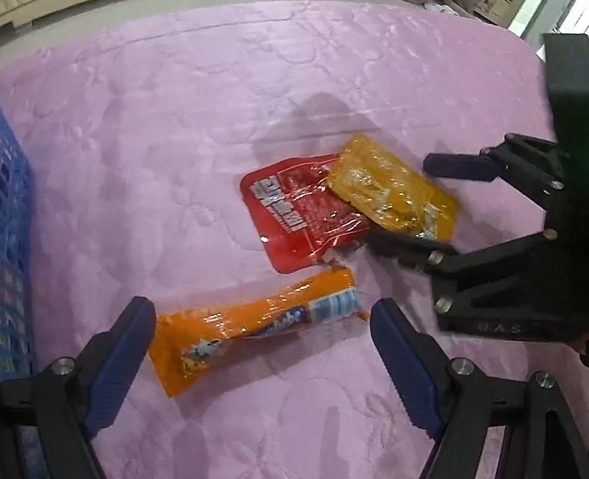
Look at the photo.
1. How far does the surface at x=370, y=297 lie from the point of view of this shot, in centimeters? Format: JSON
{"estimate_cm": 16.9}
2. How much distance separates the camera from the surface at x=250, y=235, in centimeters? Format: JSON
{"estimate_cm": 17.1}
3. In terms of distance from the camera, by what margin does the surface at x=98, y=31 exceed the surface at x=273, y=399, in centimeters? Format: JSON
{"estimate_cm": 7.6}
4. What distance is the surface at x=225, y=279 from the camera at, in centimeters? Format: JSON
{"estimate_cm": 15.9}
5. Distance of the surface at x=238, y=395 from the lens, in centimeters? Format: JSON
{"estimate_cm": 13.8}
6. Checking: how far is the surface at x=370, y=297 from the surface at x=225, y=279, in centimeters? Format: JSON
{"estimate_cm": 7.7}
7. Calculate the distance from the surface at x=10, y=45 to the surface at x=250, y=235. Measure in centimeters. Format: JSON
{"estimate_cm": 144.0}
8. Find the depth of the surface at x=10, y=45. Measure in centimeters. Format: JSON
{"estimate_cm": 71.5}
